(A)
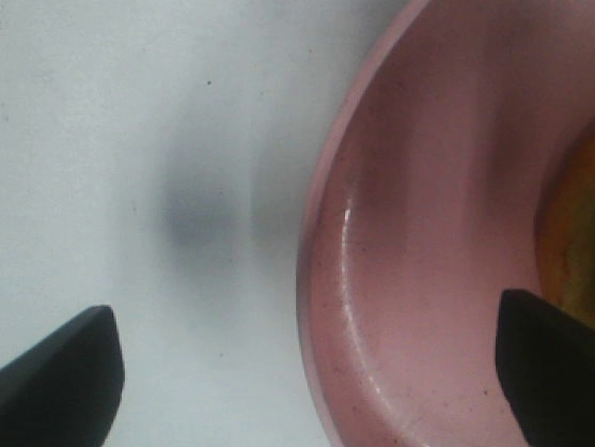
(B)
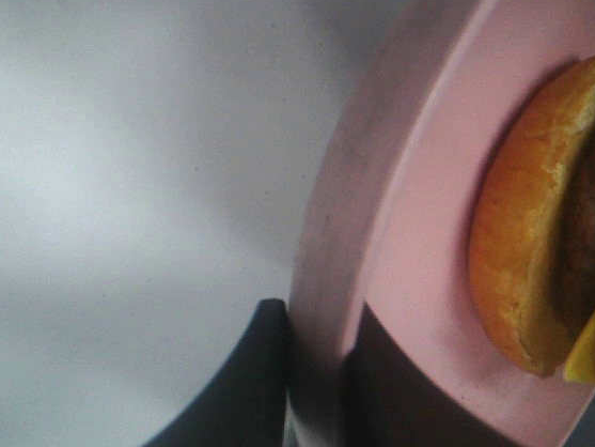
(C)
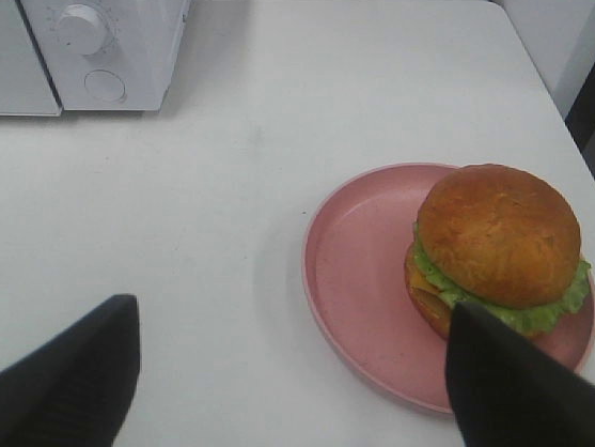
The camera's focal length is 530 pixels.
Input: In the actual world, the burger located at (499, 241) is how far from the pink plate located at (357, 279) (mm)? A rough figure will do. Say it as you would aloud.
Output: One hundred sixteen millimetres.
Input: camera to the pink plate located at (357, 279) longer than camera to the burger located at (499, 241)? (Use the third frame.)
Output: Yep.
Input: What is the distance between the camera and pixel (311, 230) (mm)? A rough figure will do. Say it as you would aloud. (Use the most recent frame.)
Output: Four hundred ten millimetres.
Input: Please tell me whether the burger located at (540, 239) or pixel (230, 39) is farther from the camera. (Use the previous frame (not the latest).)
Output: Pixel (230, 39).
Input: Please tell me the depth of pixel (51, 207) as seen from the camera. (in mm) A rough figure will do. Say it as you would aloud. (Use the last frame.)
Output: Four hundred fifty-four millimetres.
